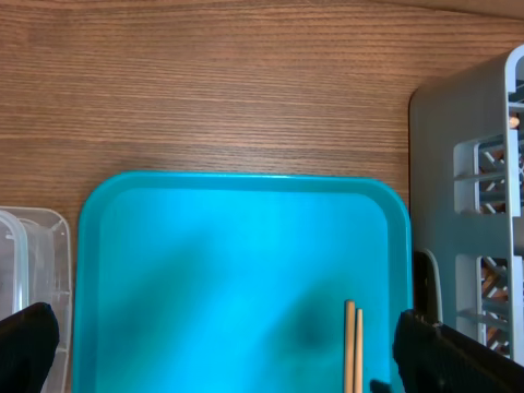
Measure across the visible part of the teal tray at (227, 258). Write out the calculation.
Physical span ≈ 29.8 cm
Edges: (78, 282), (411, 282)
Span in pixels = 411 − 78 = 333 px
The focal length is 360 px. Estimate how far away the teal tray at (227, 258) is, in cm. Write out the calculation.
Distance = focal length × physical span / span in pixels = 360 × 29.8 / 333 = 32.2 cm
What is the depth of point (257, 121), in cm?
33.8
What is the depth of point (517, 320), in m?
0.25
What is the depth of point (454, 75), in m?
0.32
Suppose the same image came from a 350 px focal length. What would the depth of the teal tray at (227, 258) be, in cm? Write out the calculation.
Distance = focal length × physical span / span in pixels = 350 × 29.8 / 333 = 31.3 cm
